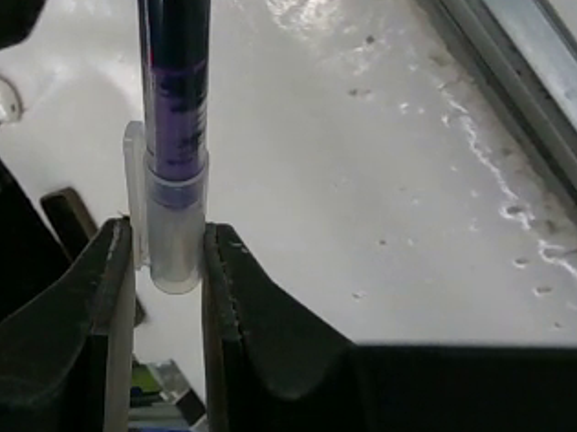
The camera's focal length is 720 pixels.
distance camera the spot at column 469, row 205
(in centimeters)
39.6 centimeters
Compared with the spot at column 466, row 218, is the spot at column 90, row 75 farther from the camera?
yes
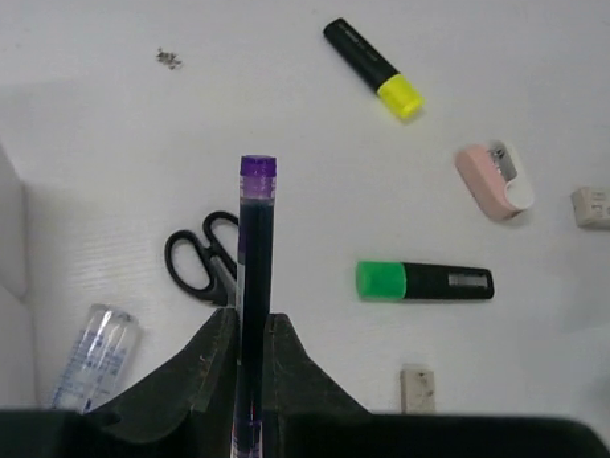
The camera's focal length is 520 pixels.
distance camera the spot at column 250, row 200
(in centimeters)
12.8 centimeters
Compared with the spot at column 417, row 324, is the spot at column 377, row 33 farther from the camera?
yes
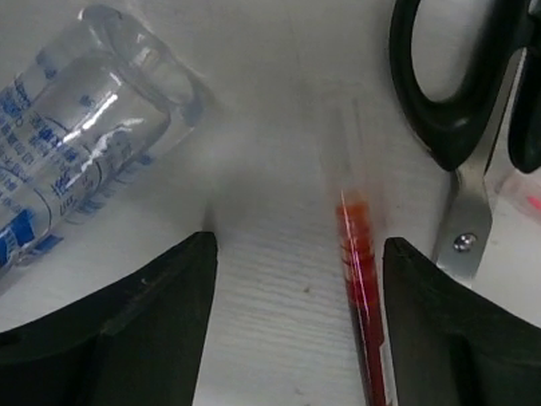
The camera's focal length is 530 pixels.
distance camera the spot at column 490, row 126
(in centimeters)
13.2 centimeters
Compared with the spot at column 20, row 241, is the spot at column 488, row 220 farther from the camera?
yes
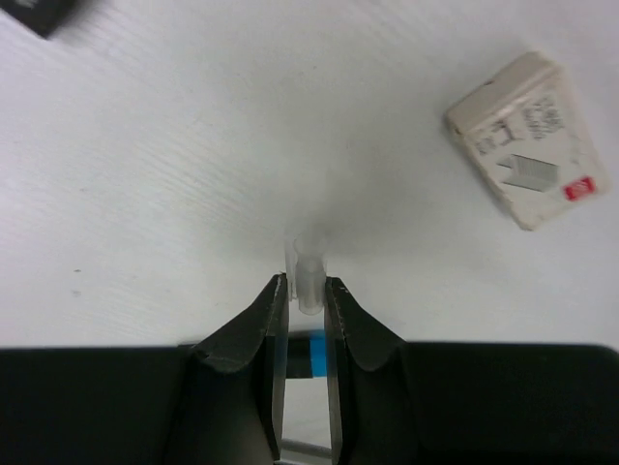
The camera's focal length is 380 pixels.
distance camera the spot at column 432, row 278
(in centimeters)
17.7 centimeters
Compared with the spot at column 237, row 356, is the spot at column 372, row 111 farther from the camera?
yes
